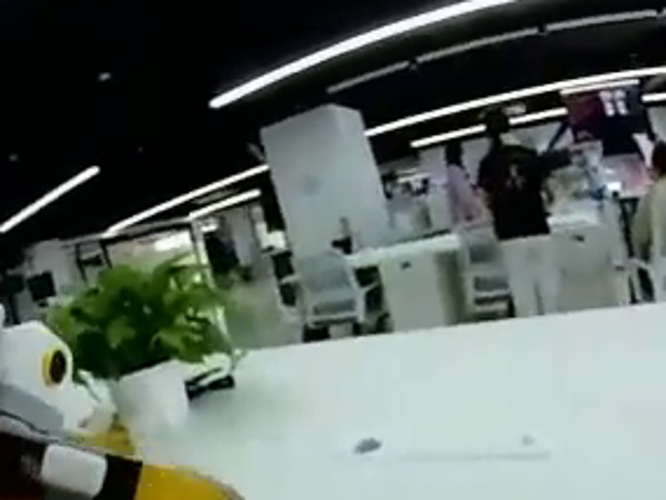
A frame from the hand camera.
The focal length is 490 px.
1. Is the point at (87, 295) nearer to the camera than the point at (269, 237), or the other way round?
The point at (87, 295).
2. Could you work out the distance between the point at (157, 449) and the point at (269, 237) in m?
I'd say 4.9 m.
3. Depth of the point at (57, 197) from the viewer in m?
Approximately 4.8 m.
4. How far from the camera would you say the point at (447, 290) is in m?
The point at (447, 290) sits about 3.3 m away.
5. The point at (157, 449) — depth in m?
Around 0.7 m.
